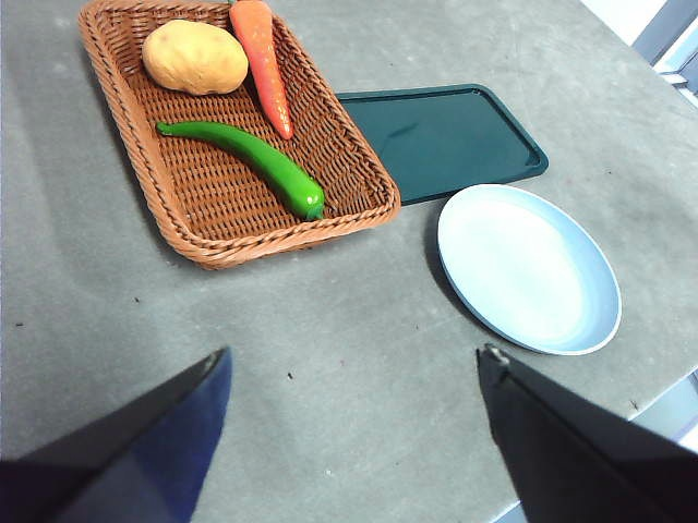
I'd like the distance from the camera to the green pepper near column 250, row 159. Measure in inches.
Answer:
17.0 inches.
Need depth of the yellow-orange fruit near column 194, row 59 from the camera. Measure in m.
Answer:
0.438 metres.
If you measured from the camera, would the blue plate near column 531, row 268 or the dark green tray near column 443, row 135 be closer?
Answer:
The blue plate.
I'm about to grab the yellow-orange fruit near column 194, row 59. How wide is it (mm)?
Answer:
63 millimetres.
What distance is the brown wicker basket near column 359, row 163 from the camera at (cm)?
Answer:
44.1 centimetres.
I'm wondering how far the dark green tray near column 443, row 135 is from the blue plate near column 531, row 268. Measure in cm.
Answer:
19.4 centimetres.
